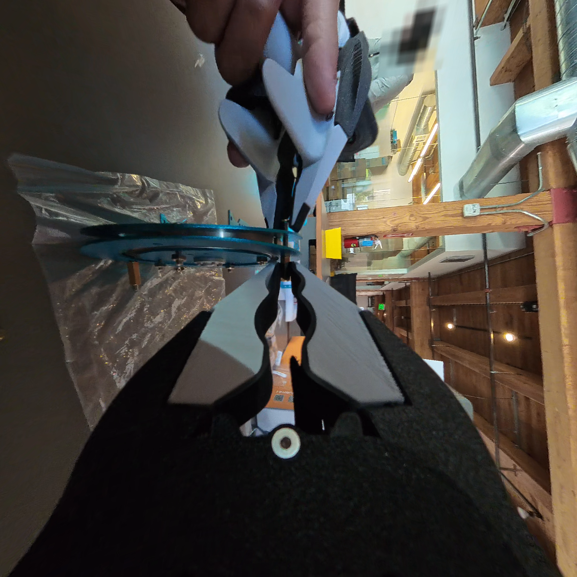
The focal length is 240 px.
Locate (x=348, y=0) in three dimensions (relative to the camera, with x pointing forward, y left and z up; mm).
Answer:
(3959, -985, 4711)

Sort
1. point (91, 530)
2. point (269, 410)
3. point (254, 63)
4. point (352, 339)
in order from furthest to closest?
1. point (269, 410)
2. point (254, 63)
3. point (352, 339)
4. point (91, 530)

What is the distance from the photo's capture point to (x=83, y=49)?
141 millimetres

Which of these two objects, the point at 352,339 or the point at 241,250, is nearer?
the point at 352,339

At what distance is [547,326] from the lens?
92.04 inches

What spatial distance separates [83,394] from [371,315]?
0.161 m

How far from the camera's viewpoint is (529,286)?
9.915 ft

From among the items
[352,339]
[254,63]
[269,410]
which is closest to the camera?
[352,339]

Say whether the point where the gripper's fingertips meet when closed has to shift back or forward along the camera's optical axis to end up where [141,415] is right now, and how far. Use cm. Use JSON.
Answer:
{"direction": "back", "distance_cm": 9.2}

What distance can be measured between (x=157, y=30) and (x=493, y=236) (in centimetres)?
471.3

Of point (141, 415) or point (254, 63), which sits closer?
point (141, 415)

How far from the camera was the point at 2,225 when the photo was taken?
106mm

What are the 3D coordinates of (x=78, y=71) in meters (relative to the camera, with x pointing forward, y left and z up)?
(0.138, 0.119, 0.124)

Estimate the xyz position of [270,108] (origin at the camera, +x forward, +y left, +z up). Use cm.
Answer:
(16.1, 1.2, 12.0)

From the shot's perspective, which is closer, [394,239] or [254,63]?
[254,63]

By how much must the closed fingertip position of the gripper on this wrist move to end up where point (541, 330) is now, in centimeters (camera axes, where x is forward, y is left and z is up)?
(226.0, -252.3, -43.0)

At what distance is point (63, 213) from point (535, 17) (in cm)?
466.6

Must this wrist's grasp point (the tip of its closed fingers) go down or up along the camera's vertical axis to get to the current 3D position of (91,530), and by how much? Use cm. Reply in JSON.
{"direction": "down", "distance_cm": 5.5}

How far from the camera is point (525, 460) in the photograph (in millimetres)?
3433

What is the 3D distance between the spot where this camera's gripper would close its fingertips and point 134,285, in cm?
10.1

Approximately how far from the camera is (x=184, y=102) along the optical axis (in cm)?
22.9

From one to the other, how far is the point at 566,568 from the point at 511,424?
6.675 ft

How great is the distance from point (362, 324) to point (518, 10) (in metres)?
6.175

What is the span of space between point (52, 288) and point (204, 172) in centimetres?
18.6

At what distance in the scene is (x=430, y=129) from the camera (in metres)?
4.167

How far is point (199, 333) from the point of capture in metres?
0.084

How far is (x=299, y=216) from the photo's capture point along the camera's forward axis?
0.457ft
